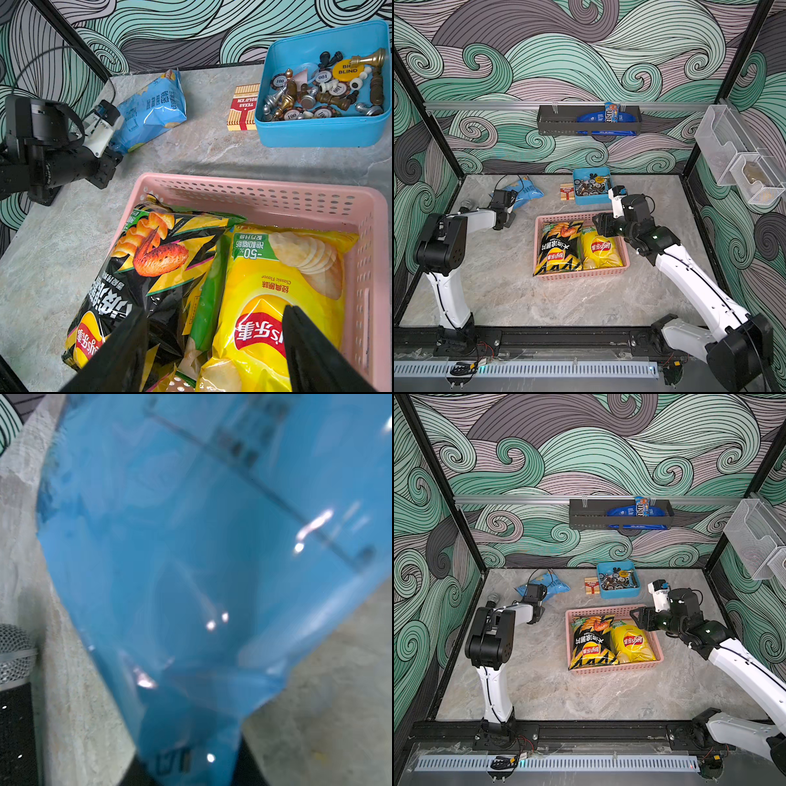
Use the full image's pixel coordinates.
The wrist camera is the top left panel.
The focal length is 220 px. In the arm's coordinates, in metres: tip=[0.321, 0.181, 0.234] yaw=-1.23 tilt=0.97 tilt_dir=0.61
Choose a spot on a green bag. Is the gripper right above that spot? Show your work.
Green bag: pixel (207, 298)
Spot straight below the gripper: (266, 314)
Error right in the image ≈ -0.070 m
Error up in the image ≈ 0.014 m
Image right, in the arm's axes = (cos(yaw), sin(yaw)) = (cos(-1.23), sin(-1.23)) = (0.334, -0.942)
Image up, in the arm's axes = (-sin(yaw), cos(yaw)) = (0.942, 0.334)
Move = error right × image right + error up × image up = -0.070 × (0.334, -0.942) + 0.014 × (0.942, 0.334) = (-0.010, 0.071) m
New position = tip + move = (0.321, 0.181) + (-0.010, 0.071) = (0.311, 0.252) m
Length of the move = √((-0.010)² + 0.071²) = 0.072 m
Lined up (within 0.02 m)? 0.072 ≥ 0.02, so no
